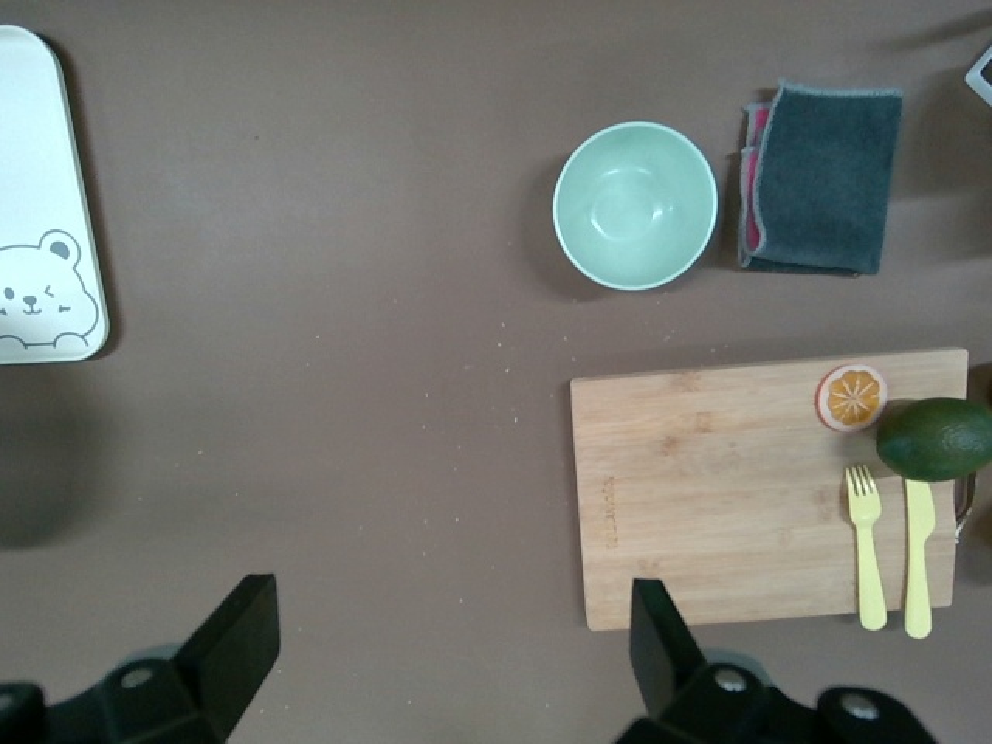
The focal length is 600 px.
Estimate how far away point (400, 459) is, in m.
0.541
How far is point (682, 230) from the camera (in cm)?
45.9
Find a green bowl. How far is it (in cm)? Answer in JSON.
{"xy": [636, 205], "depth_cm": 47.5}
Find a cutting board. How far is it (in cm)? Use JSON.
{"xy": [729, 481], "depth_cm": 51.9}
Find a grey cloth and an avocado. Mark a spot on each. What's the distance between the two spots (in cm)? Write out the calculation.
Grey cloth: at (820, 179), depth ~ 46.2 cm
Avocado: at (935, 437), depth ~ 44.7 cm
Difference in the image plane ~ 21.5 cm
Depth difference = 46.2 - 44.7 = 1.5 cm
Straight-line distance = sqrt(difference in the image plane**2 + depth difference**2) = sqrt(21.5**2 + 1.5**2) = 21.6 cm
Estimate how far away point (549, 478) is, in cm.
53.9
